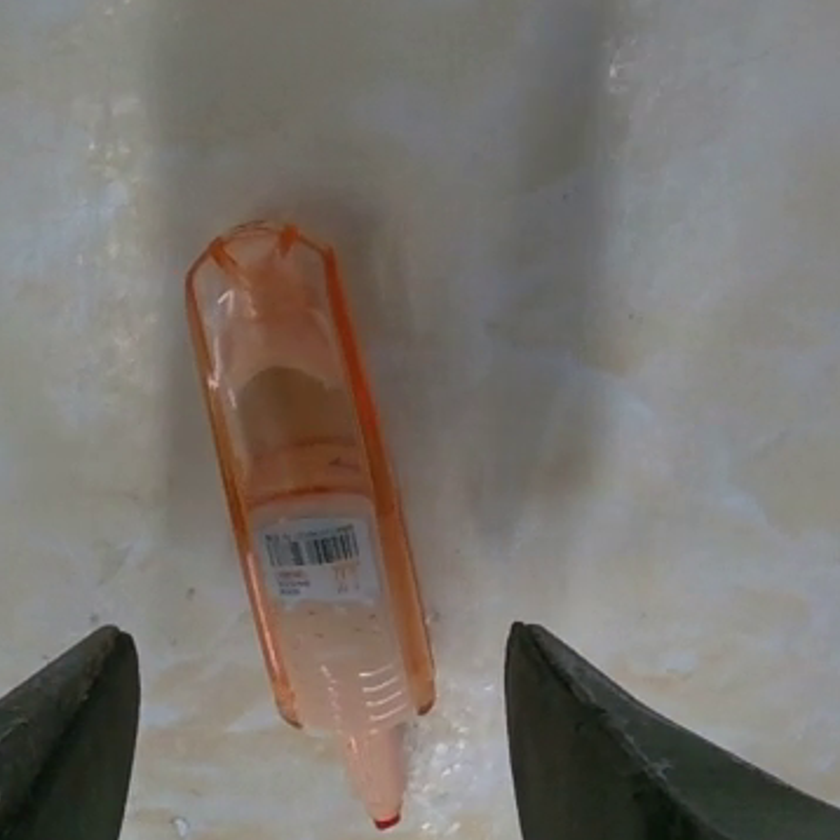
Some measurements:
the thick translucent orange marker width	0.024 m
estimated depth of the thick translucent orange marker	0.142 m
